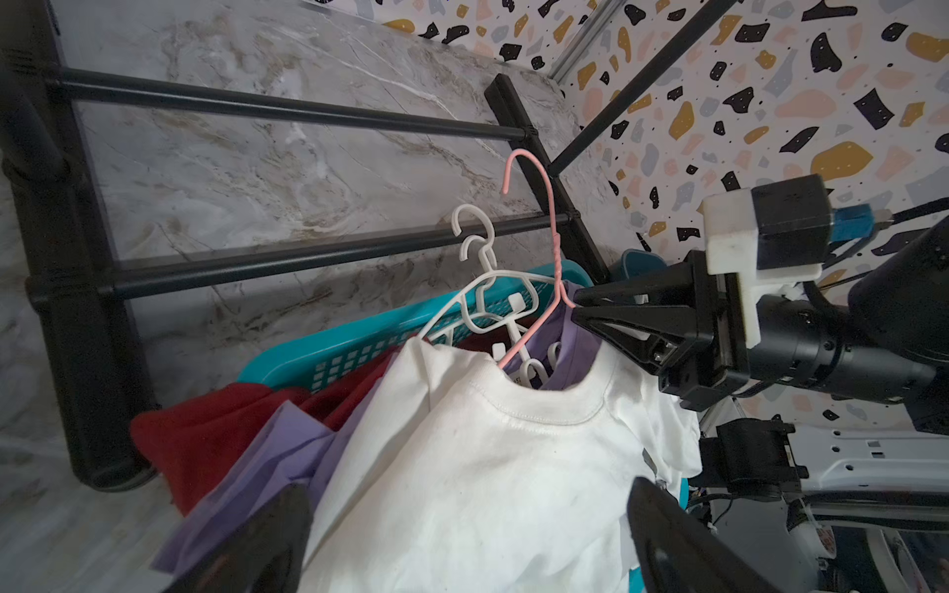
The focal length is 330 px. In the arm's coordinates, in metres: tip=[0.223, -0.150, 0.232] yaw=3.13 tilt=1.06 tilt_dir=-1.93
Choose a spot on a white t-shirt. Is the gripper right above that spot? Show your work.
White t-shirt: pixel (487, 462)
Spot straight below the gripper: (376, 499)
Error right in the image ≈ 0.060 m
Error up in the image ≈ 0.017 m
Image right, in the arm's axes = (cos(yaw), sin(yaw)) = (cos(3.13), sin(3.13)) = (-1.000, 0.012)
Image up, in the arm's axes = (-sin(yaw), cos(yaw)) = (-0.012, -1.000)
Move = error right * image right + error up * image up = 0.060 * (-1.000, 0.012) + 0.017 * (-0.012, -1.000) = (-0.060, -0.016) m
Target = tip + move = (0.223, -0.150) + (-0.060, -0.016) = (0.163, -0.166) m
Distance to move = sqrt((-0.060)^2 + (-0.016)^2) = 0.062 m
Lined up (within 0.02 m)? 0.062 >= 0.02, so no
